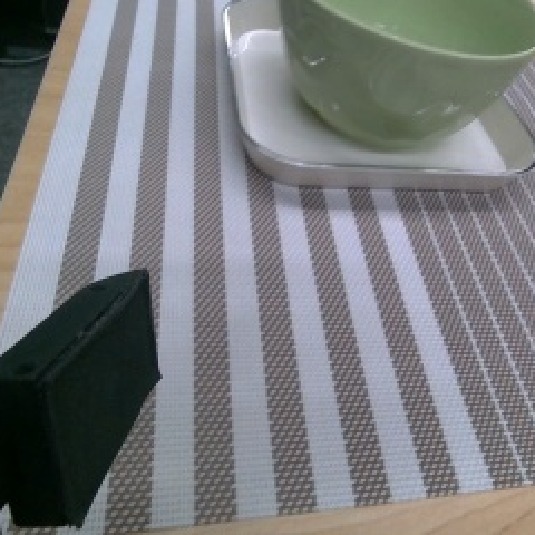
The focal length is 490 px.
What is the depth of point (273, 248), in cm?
19.2
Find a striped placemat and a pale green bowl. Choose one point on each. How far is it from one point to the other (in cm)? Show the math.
Striped placemat: pixel (357, 306), depth ~ 18.2 cm
Pale green bowl: pixel (404, 63), depth ~ 17.9 cm
Gap across the image ~ 9.2 cm
Depth gap = 18.2 - 17.9 = 0.3 cm
Straight-line distance = sqrt(gap across the image**2 + depth gap**2) = sqrt(9.2**2 + 0.3**2) = 9.2 cm
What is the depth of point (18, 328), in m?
0.152
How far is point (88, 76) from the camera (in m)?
0.236
